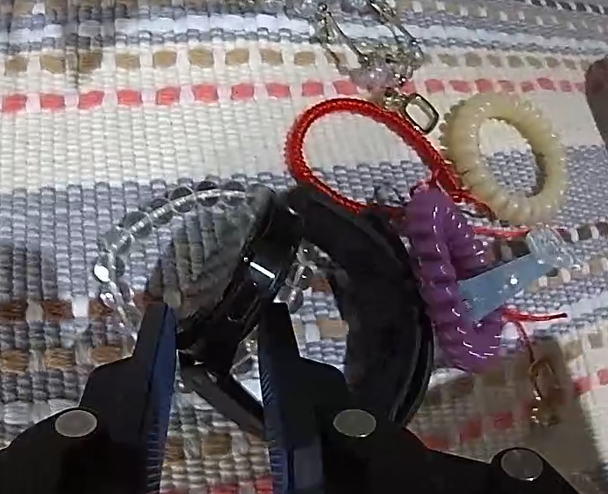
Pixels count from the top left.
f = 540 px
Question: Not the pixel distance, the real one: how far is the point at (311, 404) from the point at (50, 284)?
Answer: ~8.7 centimeters

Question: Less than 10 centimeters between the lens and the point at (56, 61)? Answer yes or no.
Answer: No.

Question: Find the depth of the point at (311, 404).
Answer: About 9.2 centimeters.

